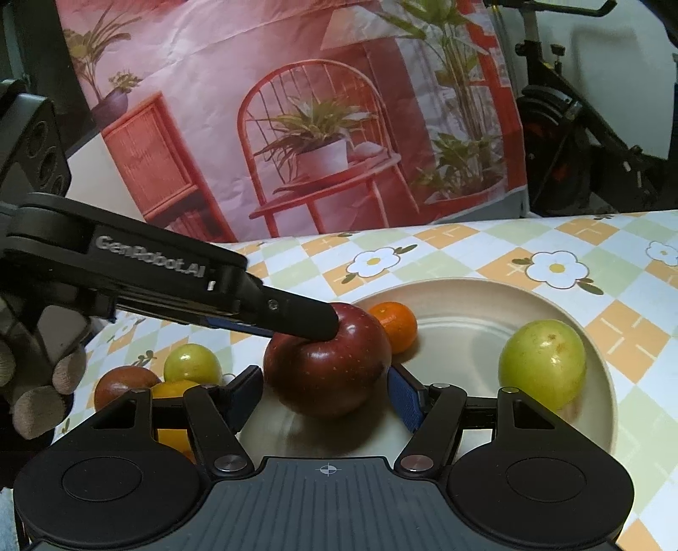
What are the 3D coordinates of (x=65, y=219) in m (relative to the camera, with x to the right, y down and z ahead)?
(-0.073, -0.022, 0.065)

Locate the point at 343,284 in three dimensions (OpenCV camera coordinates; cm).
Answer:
(1.9, -1.2, 30.9)

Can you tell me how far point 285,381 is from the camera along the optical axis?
0.132m

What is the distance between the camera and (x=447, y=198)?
3.067ft

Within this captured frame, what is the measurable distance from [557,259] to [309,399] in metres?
0.233

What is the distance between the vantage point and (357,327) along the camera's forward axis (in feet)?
0.448

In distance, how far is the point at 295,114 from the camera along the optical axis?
0.733 metres

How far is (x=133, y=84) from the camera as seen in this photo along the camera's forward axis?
1.905 feet

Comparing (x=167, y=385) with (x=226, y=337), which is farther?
(x=226, y=337)

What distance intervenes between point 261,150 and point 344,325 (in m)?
0.762

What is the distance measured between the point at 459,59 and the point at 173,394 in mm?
1085

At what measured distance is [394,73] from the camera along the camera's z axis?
718mm

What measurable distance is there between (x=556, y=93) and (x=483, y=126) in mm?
318

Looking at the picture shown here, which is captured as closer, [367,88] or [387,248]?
[387,248]

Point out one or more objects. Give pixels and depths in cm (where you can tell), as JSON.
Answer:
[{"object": "plate", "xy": [466, 321], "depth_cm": 19.1}, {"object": "green fruit", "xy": [193, 364], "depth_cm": 21.7}, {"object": "apple", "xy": [326, 373], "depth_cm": 12.7}, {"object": "yellow-orange fruit", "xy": [173, 389]}, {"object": "dark red fruit", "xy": [125, 386]}]

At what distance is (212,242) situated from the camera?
2.779 ft

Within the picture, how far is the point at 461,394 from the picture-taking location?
9.0cm

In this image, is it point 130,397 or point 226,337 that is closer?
point 130,397
